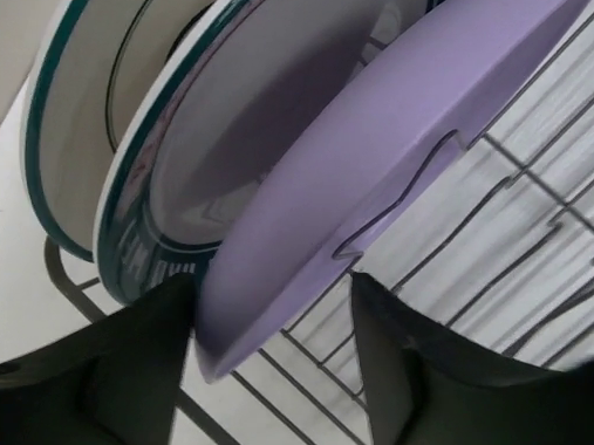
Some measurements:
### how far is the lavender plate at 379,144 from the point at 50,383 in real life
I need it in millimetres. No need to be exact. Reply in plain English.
distance from the point at 50,383 to the lavender plate at 379,144 is roughly 75 millimeters

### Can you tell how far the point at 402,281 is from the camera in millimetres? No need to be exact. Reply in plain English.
In camera coordinates, the point at 402,281 has a depth of 298 millimeters.

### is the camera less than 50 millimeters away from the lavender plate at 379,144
nope

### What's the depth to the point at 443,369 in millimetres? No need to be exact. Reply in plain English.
The distance from the camera to the point at 443,369 comes out to 70 millimeters.

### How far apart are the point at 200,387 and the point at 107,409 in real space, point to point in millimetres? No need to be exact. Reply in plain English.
Between the point at 200,387 and the point at 107,409, the distance is 284 millimeters.

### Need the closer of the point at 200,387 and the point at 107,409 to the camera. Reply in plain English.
In this photo, of the point at 200,387 and the point at 107,409, the one closer to the camera is the point at 107,409.

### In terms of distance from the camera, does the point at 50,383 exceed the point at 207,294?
nope

